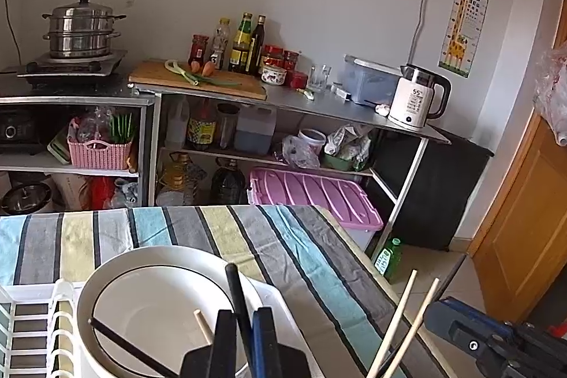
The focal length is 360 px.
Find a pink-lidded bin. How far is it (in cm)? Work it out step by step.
Pixel: (344, 198)
Opposite edges: (252, 172), (382, 225)
Size in the image = √((382 - 252)² + (225 - 172)²) = 140 px
Actual size ≈ 59.5 cm
Depth = focal length × actual size / size in the image = 360 × 59.5 / 140 = 153.0 cm
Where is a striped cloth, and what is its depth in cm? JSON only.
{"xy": [341, 303], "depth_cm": 42.5}
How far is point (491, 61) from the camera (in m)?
1.45
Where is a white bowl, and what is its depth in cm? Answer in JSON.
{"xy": [146, 292], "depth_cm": 30.0}
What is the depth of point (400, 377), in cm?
34.1
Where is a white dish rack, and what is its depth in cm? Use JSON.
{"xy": [4, 360], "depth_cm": 26.2}
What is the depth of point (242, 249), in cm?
47.7
